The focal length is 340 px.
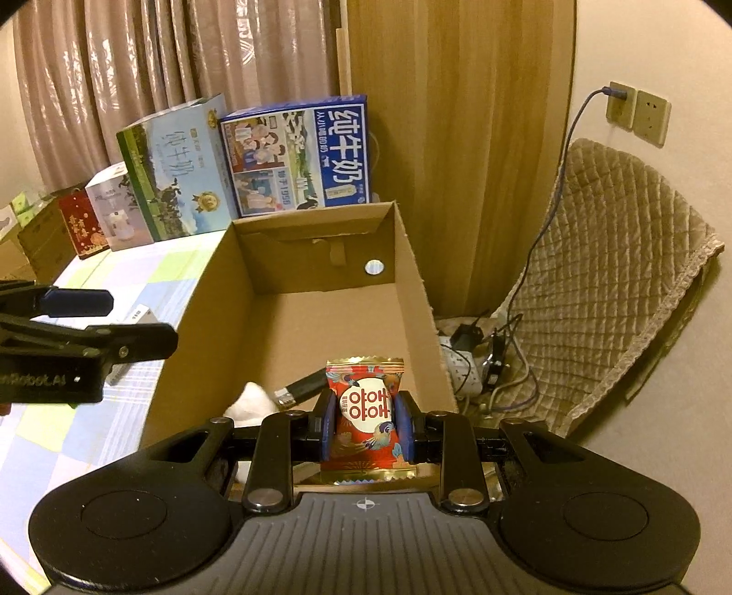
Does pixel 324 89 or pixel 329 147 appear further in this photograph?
pixel 324 89

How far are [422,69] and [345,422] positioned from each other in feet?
2.276

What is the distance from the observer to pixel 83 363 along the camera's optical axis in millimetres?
94

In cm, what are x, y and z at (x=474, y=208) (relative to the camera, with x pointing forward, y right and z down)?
(78.6, 27.1, -26.8)

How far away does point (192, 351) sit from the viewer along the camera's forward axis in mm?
290

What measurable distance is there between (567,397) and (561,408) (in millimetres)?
32

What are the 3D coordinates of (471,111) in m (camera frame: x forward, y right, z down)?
(0.616, 0.230, -0.441)

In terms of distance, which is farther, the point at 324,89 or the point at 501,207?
the point at 324,89

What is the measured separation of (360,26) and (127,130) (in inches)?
19.27

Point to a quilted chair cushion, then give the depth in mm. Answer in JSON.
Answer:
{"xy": [608, 274], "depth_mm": 502}

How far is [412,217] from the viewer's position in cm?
79.4

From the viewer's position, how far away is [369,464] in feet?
0.406

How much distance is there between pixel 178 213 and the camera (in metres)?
0.615

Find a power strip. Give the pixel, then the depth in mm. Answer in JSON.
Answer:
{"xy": [462, 366], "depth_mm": 729}

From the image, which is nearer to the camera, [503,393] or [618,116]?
[618,116]

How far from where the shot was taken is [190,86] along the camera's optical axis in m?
1.112

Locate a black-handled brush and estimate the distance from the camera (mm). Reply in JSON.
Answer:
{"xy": [302, 386], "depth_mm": 367}

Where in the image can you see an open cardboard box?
(411,293)

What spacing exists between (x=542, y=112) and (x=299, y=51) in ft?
3.525

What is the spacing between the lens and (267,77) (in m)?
1.148

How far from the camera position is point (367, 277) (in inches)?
19.06

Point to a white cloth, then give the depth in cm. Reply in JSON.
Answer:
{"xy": [251, 402], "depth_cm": 31.4}
